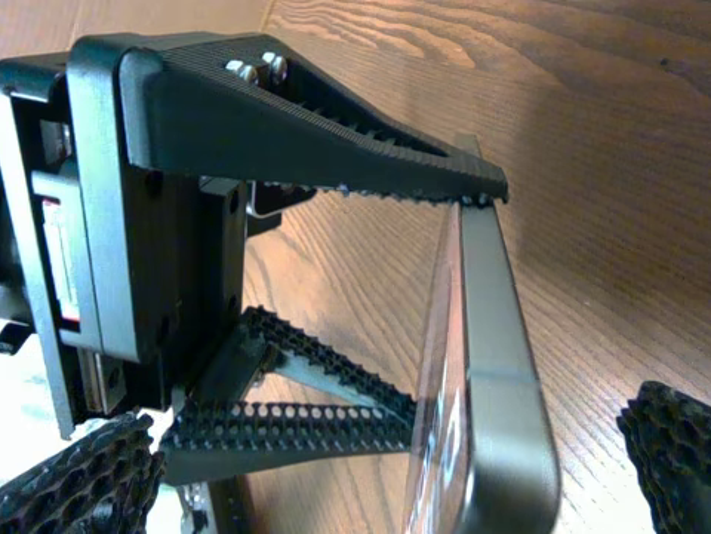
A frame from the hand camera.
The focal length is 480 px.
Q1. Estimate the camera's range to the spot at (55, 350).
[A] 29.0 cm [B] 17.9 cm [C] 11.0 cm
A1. C

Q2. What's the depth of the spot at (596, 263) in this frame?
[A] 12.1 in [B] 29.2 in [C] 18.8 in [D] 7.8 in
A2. D

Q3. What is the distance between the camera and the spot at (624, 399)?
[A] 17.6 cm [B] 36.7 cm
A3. A

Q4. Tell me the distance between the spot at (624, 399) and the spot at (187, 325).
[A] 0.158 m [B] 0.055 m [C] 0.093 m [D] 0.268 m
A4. A

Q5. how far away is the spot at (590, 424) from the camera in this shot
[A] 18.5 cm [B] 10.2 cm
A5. A

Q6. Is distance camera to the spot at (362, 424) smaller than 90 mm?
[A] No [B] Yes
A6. A

